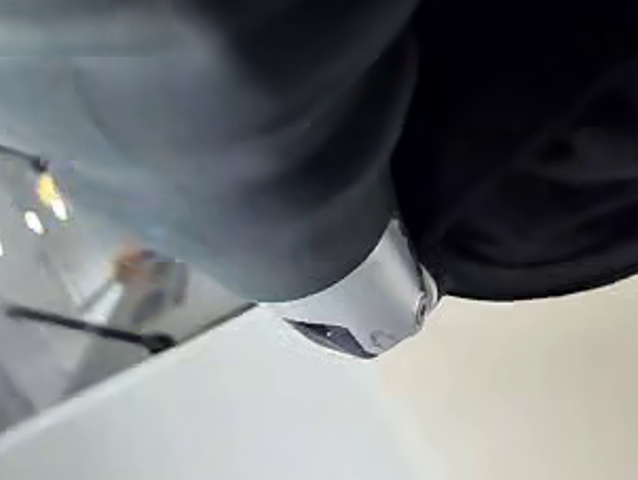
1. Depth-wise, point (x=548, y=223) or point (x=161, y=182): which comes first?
Point (x=161, y=182)
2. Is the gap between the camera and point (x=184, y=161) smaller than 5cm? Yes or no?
No
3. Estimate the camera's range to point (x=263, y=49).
5.6cm
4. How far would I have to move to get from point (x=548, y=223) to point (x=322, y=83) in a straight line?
5.3cm
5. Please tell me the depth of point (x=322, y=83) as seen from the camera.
6.2cm
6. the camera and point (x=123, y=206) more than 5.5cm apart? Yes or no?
Yes
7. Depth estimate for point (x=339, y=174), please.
7.5cm
